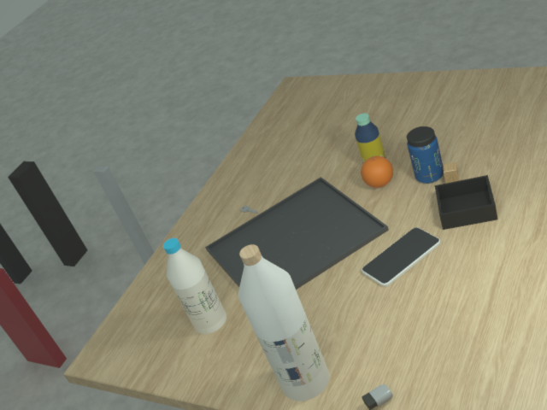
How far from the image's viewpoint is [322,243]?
1.600 metres

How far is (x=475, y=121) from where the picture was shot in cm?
177.6

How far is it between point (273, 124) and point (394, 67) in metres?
2.040

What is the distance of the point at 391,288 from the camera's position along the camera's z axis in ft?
4.731

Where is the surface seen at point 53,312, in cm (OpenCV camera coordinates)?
(-92.3, 45.0, 319.7)

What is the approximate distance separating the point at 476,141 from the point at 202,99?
2.755 m

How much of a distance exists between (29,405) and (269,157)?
4.980 ft

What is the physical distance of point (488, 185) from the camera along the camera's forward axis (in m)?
1.527

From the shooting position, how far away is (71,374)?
5.005 ft

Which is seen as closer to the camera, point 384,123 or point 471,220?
point 471,220

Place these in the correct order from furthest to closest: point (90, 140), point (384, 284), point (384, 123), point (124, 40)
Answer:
point (124, 40) > point (90, 140) > point (384, 123) > point (384, 284)

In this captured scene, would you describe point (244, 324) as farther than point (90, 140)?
No

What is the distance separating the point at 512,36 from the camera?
3.807 metres

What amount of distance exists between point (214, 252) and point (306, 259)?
0.227 m

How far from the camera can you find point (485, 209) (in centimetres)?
148.5

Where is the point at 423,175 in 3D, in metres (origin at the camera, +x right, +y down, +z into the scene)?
(0.322, -0.063, 1.635)

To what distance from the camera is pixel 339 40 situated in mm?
4350
